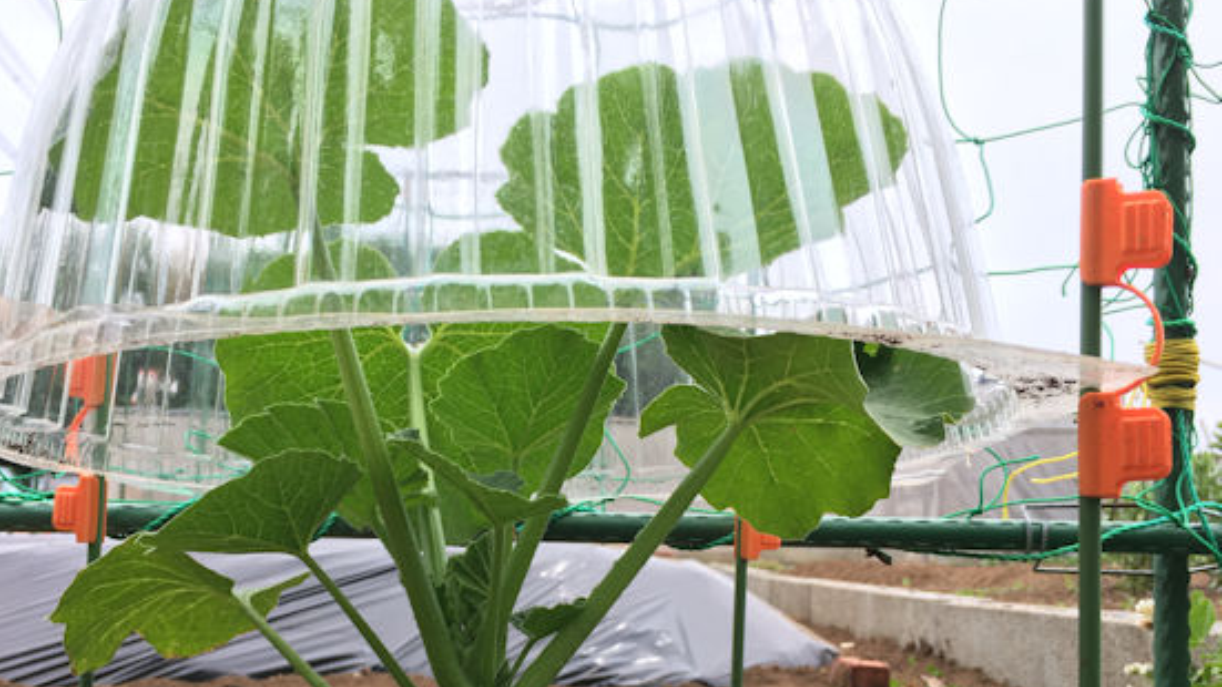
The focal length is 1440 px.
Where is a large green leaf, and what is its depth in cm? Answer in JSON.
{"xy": [662, 171], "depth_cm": 49.2}
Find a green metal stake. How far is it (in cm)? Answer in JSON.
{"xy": [92, 559], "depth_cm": 83.7}
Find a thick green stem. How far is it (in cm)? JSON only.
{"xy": [402, 530], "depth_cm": 62.3}
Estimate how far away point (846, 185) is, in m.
0.51
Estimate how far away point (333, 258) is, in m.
0.49
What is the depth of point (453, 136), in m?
0.49
